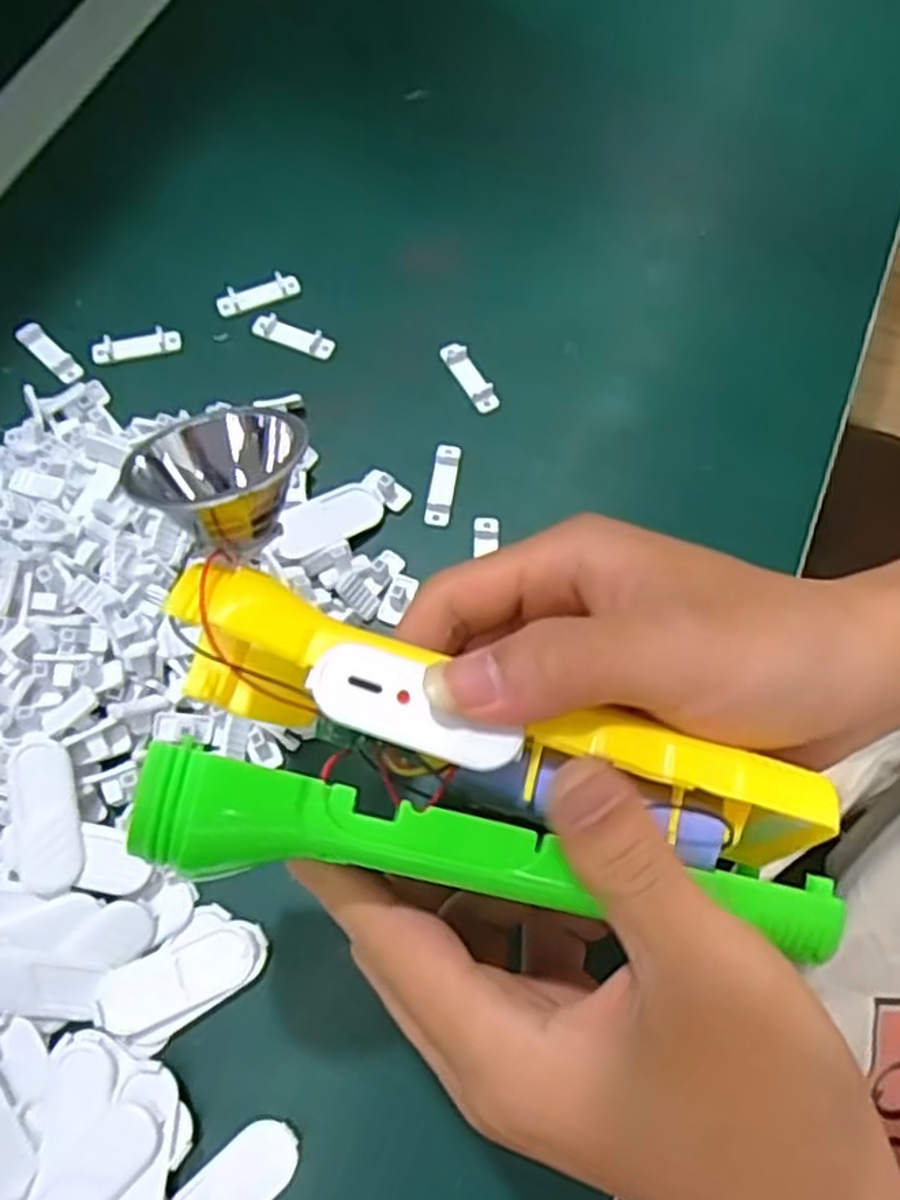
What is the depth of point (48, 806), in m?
0.277
